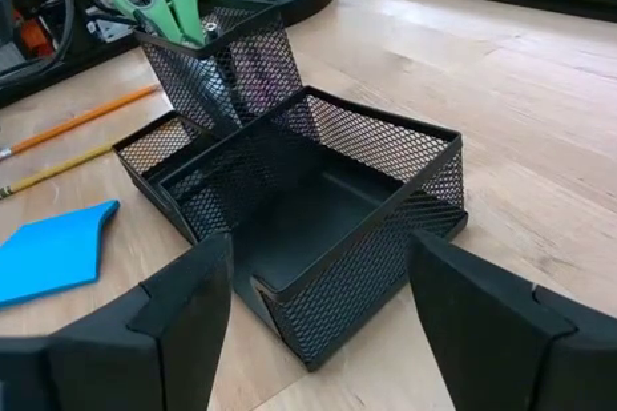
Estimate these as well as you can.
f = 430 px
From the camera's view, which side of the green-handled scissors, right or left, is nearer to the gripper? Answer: right
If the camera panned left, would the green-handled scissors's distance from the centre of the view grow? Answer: no
